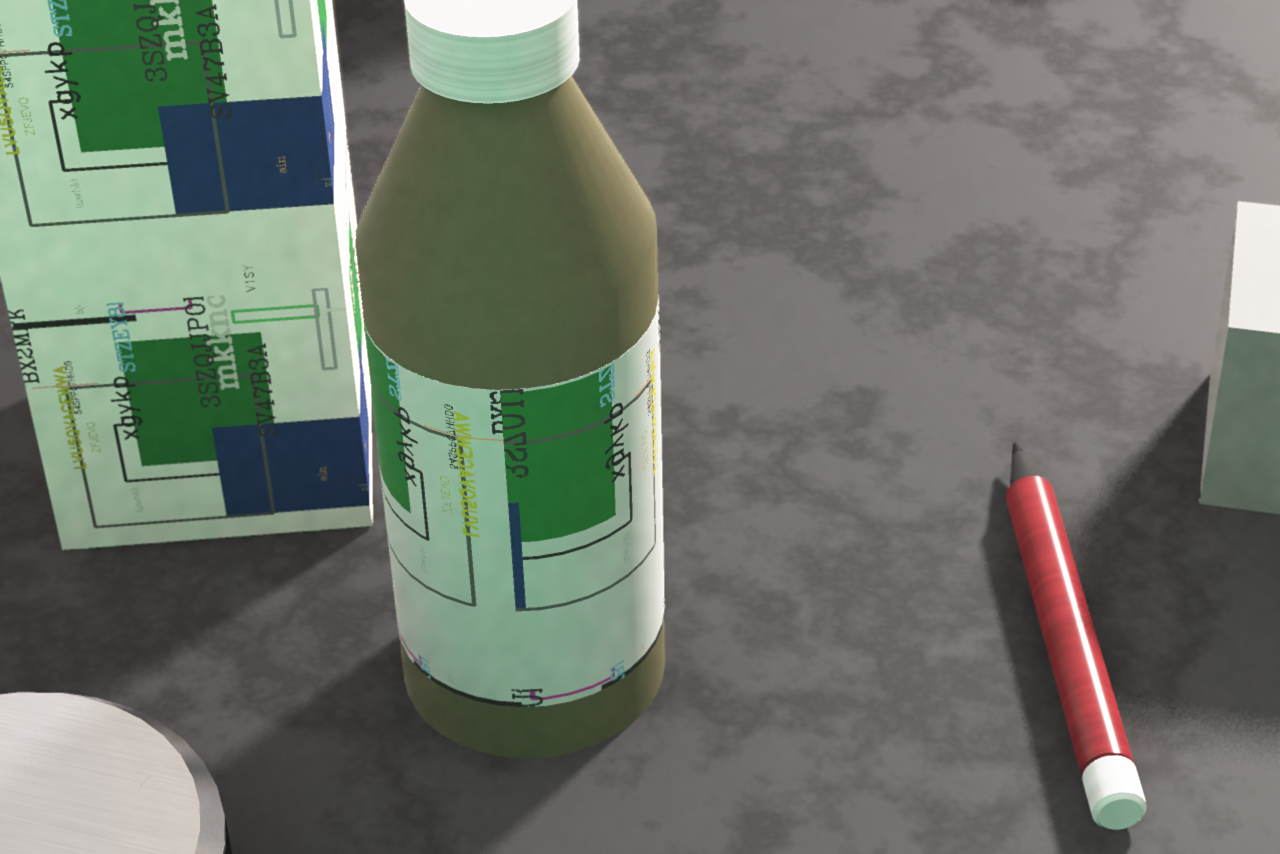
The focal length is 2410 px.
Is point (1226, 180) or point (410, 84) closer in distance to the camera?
point (1226, 180)

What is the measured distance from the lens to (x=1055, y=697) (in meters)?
0.508

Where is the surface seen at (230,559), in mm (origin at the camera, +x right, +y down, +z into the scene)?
(-93, 30, 548)

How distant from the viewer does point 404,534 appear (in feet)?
1.556

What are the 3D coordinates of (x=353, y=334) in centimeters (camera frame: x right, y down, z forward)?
(-6.4, -2.1, 53.5)

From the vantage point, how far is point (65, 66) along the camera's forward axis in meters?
0.474

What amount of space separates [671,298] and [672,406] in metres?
0.045

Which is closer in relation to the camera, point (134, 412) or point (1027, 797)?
point (1027, 797)

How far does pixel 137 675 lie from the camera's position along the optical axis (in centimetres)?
51.9

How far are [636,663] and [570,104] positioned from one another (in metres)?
0.127

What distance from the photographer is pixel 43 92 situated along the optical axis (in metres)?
0.477

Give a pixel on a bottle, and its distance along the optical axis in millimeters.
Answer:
(515, 389), 437 millimeters

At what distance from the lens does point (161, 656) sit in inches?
20.61

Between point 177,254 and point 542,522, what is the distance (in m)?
0.106

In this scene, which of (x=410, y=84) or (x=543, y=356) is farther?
(x=410, y=84)

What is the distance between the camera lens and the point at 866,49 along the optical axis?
2.369 ft

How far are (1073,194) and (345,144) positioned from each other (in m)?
0.211

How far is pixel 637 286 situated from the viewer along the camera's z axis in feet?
1.446
